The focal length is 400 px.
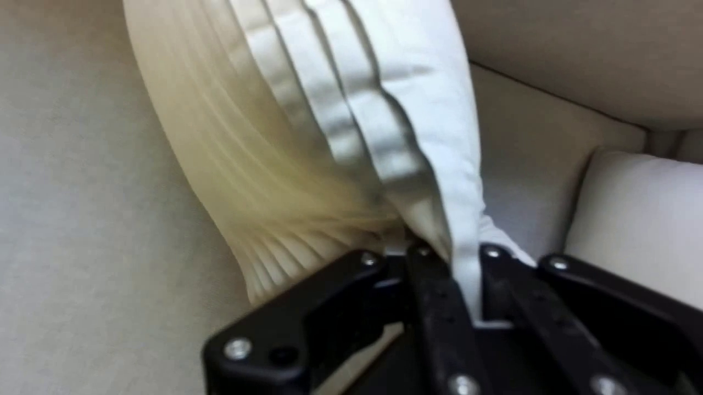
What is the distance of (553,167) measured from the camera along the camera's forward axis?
425mm

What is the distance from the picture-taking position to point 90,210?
0.343 m

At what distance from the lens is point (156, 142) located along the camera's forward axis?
35.8 cm

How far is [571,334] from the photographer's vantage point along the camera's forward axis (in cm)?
8.3

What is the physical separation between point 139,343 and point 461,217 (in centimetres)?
32.7

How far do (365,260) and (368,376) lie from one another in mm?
41

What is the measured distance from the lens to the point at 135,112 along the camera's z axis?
357 mm

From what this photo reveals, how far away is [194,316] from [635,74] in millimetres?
433

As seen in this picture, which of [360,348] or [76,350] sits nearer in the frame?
[360,348]

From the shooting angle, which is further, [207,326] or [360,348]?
[207,326]

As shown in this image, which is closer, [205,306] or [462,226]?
[462,226]

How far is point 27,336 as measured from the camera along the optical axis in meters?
0.325

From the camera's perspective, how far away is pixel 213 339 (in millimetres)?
88

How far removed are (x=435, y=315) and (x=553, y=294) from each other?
0.032 meters

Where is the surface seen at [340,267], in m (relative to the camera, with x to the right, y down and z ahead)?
(-0.004, 0.020, 0.116)

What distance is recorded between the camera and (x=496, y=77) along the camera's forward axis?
16.65 inches

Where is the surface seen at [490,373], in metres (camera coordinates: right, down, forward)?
(0.027, 0.035, 0.082)

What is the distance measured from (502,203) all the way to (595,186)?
9.1 centimetres

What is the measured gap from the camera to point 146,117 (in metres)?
0.358

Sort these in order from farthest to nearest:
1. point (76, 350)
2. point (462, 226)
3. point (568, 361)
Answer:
point (76, 350) > point (462, 226) > point (568, 361)

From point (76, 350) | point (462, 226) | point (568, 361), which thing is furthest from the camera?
point (76, 350)

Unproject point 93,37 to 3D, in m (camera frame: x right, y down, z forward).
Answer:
(-0.231, -0.143, 0.356)

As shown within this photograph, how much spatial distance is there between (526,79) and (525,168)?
0.303ft
